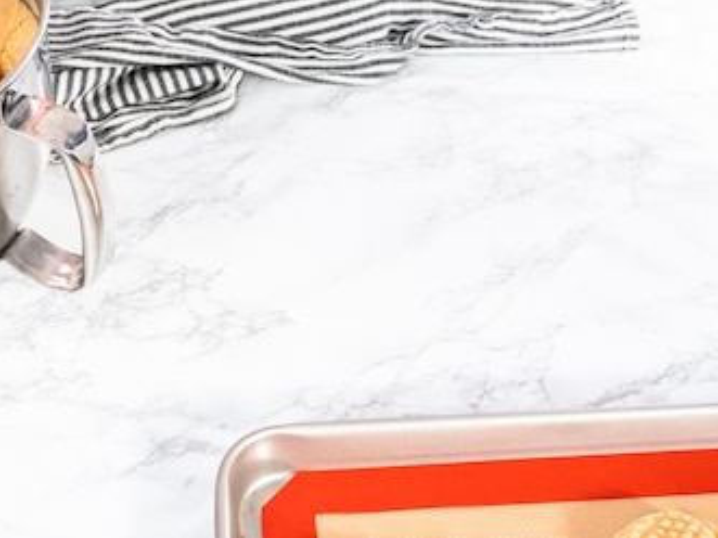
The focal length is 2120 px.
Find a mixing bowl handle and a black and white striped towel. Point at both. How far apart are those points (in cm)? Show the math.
Mixing bowl handle: pixel (83, 191), depth ≈ 101.5 cm
Black and white striped towel: pixel (309, 27), depth ≈ 125.4 cm
Difference across the image ≈ 14.2 cm
Depth difference = 125.4 − 101.5 = 23.9 cm
Distance = √(difference across the image² + depth difference²) = √(14.2² + 23.9²) = 27.8 cm
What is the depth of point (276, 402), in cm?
104.1
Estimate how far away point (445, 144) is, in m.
1.189
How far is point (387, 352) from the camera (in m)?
1.062
